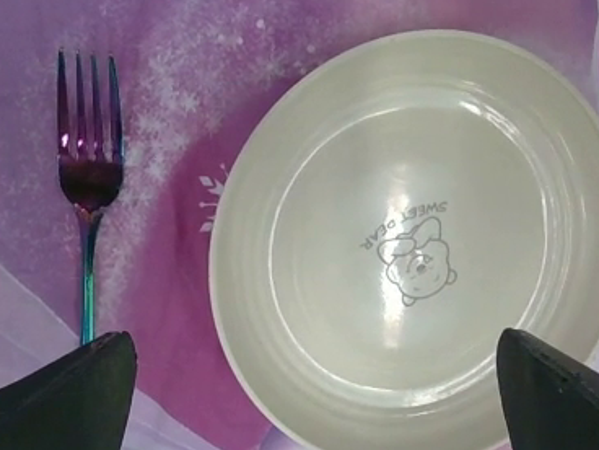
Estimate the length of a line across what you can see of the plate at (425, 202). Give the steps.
Real size ≈ 20.0 cm
Edges: (259, 406), (572, 87)
Apparent size = sqrt((572 - 259)^2 + (406 - 87)^2) = 447 px
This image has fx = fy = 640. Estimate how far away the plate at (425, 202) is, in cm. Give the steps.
Depth = focal length * real size / apparent size = 640 * 20.0 / 447 = 28.6 cm
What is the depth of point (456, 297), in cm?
31.1
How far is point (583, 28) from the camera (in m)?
0.303
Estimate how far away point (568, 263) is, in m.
0.321
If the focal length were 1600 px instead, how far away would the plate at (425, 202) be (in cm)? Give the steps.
Depth = focal length * real size / apparent size = 1600 * 20.0 / 447 = 71.6 cm
